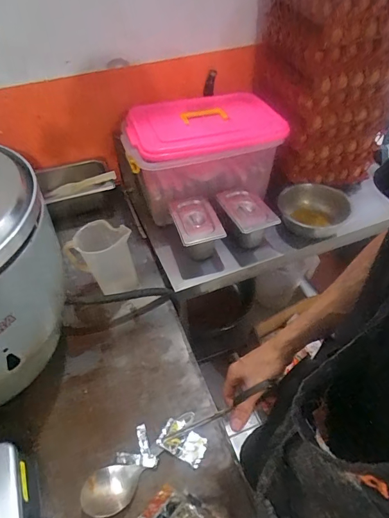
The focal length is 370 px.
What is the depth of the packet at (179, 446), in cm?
70.9
